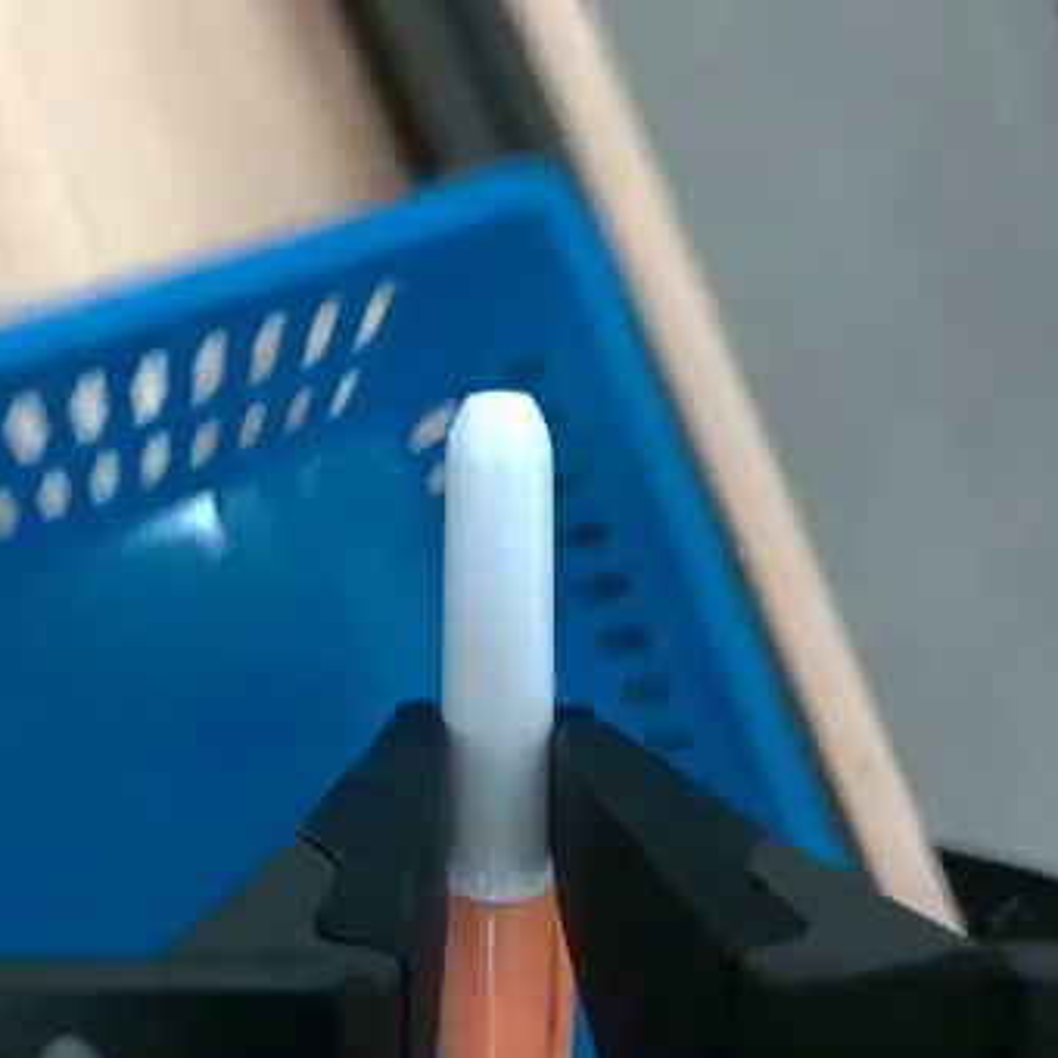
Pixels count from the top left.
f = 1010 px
To grasp the white-barrelled marker at (502, 449), what opening width is needed? Roughly is fine. Say it as you would aloud.
=> ten millimetres
I'd like the distance from the camera to the white-barrelled marker at (502, 449). Roughly is fine. Say it as you would aloud.
=> ninety-four millimetres
If you measured the white-barrelled marker at (502, 449) with a tape, what would you get along its longest side? Roughly is fine. Say it as you would aloud.
=> fifty millimetres
